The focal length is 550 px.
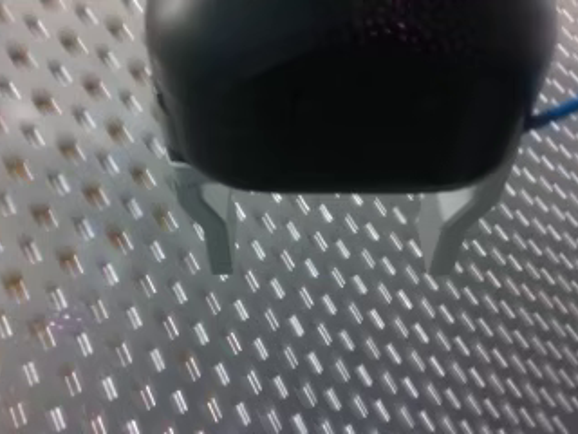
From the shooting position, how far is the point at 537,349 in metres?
0.308

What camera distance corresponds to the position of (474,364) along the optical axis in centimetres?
28.6

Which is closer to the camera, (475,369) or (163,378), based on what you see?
(163,378)

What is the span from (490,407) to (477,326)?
0.043m

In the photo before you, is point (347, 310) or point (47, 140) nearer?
point (47, 140)

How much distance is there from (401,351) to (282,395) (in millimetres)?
67

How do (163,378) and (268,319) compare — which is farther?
(268,319)

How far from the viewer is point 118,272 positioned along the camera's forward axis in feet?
0.699

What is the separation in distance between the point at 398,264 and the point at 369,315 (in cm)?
3.1

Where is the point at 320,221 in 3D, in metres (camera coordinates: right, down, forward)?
(0.015, 0.002, 0.259)

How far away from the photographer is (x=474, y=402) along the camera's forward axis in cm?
28.2

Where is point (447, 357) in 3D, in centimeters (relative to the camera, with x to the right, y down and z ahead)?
(8.1, 7.2, 27.9)

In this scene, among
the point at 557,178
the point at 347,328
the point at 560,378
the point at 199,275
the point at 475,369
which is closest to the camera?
the point at 199,275

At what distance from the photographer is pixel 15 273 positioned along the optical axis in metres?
0.197

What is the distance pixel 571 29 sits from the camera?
370 mm

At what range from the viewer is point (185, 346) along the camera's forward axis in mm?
220

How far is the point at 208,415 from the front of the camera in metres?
0.219

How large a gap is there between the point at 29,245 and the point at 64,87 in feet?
0.205

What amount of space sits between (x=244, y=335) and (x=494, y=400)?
0.147 meters

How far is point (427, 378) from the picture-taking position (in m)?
0.271

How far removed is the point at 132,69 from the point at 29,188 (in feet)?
0.211

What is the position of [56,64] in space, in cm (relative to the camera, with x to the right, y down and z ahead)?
(-9.0, -5.9, 21.6)

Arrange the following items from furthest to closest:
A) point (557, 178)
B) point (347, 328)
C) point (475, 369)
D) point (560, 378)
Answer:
point (557, 178)
point (560, 378)
point (475, 369)
point (347, 328)
